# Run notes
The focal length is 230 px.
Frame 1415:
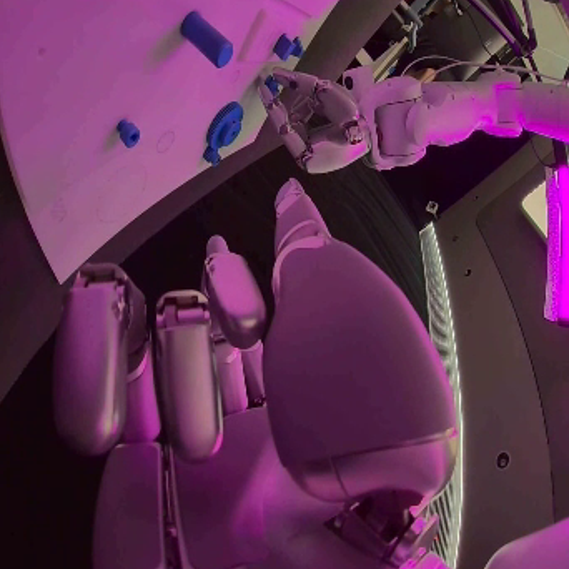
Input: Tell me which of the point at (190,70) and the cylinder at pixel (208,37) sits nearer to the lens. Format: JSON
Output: {"estimate": "cylinder at pixel (208,37)"}
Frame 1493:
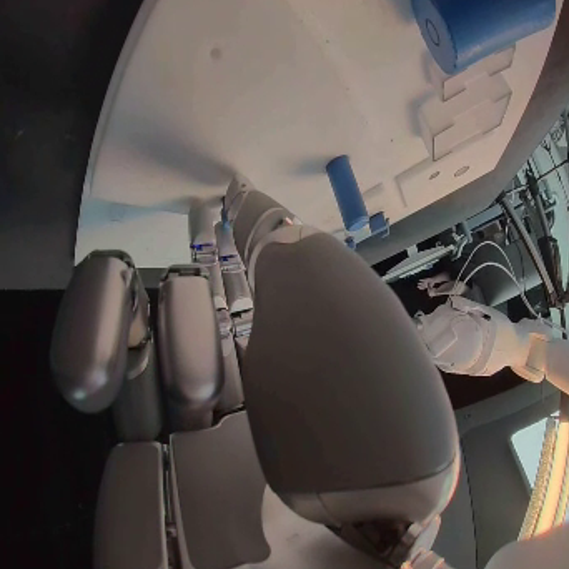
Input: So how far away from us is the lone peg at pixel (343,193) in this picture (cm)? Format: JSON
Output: {"estimate_cm": 12.8}
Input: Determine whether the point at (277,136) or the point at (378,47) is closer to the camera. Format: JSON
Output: {"estimate": "point at (378,47)"}
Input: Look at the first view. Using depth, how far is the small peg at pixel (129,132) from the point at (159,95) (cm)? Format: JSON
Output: {"estimate_cm": 4.2}
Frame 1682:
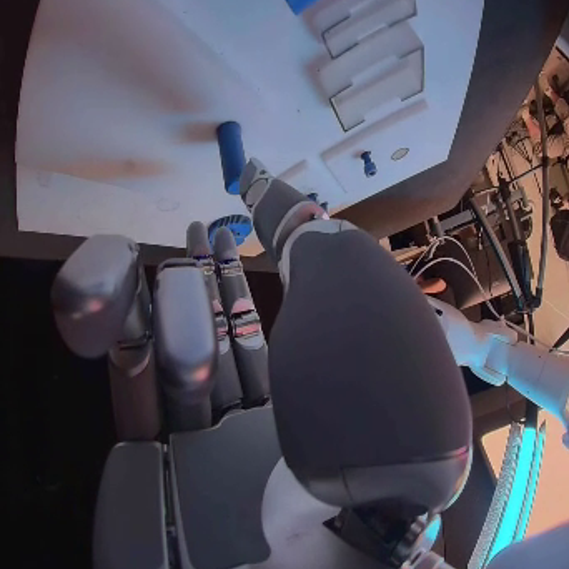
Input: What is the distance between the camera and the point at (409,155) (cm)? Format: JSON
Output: {"estimate_cm": 24.1}
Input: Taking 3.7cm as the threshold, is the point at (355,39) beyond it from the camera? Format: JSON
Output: {"estimate": true}
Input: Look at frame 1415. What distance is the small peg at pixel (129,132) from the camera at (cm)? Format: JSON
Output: {"estimate_cm": 11.7}
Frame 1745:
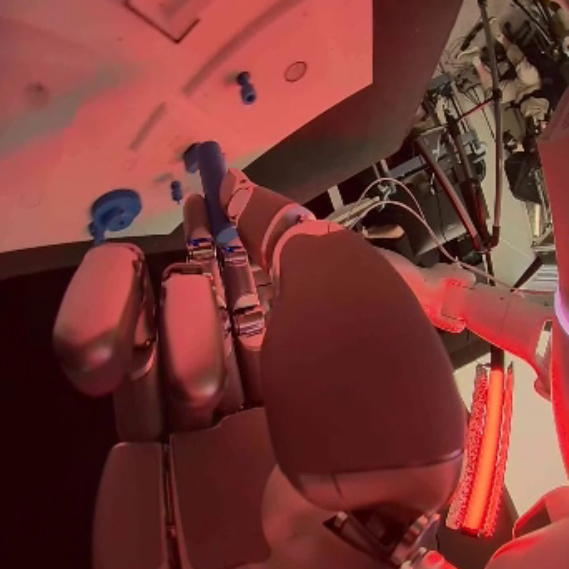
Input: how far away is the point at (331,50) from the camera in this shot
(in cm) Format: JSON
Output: {"estimate_cm": 16.2}
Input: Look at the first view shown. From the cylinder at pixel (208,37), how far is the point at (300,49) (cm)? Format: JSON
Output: {"estimate_cm": 19.3}
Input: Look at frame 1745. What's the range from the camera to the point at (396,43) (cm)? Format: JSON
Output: {"estimate_cm": 17.6}
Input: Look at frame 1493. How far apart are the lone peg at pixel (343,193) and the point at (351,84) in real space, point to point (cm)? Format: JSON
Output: {"estimate_cm": 5.1}
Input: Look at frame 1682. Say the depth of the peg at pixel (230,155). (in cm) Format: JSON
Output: {"estimate_cm": 12.6}
